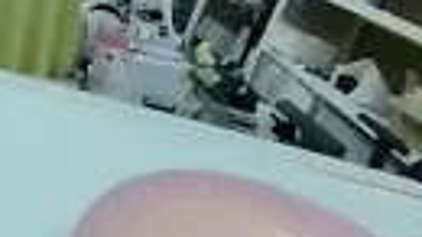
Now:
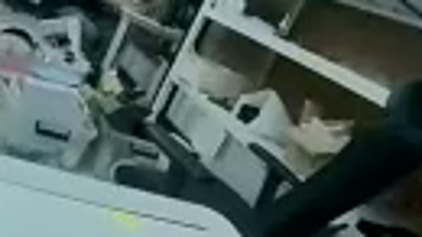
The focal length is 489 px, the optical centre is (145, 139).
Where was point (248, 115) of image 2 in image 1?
[346, 85]
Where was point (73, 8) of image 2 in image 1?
out of view
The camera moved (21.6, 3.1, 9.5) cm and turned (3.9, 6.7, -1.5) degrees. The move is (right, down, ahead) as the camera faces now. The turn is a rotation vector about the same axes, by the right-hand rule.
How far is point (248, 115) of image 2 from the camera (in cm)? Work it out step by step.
Same point in image 1: (346, 85)
Lens distortion: too large to triangulate
Estimated depth ≈ 231.0 cm
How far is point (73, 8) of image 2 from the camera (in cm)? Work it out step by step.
Same point in image 1: out of view, so can't triangulate
Estimated depth ≈ 399.4 cm
